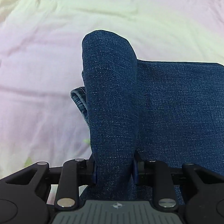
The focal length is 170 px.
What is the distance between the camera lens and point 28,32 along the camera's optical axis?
12.29 inches

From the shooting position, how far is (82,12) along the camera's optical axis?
37.2 centimetres

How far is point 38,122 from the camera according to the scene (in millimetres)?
254

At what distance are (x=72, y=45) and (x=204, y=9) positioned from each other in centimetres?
62.2

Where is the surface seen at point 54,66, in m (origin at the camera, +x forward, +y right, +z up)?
(0.289, -0.102, 0.080)

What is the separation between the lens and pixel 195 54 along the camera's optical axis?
1.357 ft

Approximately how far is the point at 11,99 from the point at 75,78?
0.121 metres

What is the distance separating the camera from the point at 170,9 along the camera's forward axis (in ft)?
1.619

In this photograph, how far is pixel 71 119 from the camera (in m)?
0.259

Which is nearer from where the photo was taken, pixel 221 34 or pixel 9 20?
pixel 9 20

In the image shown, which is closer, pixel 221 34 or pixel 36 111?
pixel 36 111

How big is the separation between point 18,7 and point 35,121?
35.3cm

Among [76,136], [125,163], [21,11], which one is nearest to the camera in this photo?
[125,163]

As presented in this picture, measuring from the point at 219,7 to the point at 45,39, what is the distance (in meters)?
0.793

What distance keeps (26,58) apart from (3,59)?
0.055 metres

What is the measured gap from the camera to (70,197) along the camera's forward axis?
0.065 metres

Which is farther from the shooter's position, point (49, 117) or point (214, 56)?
point (214, 56)

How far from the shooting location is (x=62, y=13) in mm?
354

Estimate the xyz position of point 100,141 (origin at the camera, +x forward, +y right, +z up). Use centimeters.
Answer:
(12.0, -0.8, -2.0)

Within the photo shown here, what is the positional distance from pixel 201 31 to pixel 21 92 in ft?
1.838

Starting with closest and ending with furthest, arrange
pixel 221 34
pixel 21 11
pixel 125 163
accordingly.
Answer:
1. pixel 125 163
2. pixel 21 11
3. pixel 221 34

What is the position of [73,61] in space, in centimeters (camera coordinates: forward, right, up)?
(30.2, -7.0, 9.2)

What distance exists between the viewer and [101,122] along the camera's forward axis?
0.124 meters
